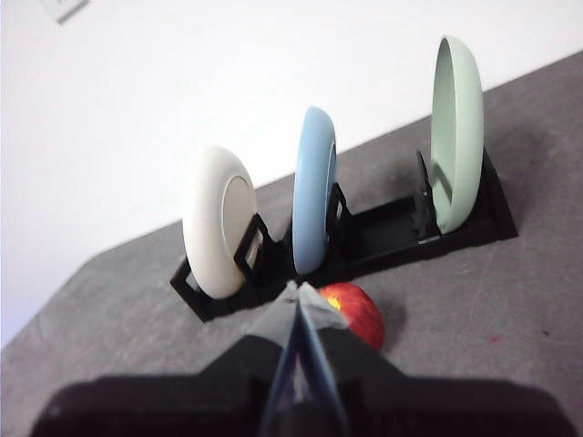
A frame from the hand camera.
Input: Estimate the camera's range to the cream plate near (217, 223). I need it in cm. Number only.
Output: 46.0
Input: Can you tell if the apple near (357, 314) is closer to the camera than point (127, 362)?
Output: yes
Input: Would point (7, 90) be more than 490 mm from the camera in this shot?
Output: yes
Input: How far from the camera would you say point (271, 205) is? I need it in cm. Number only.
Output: 77.0
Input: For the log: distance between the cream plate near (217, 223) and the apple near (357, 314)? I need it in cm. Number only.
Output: 19.8
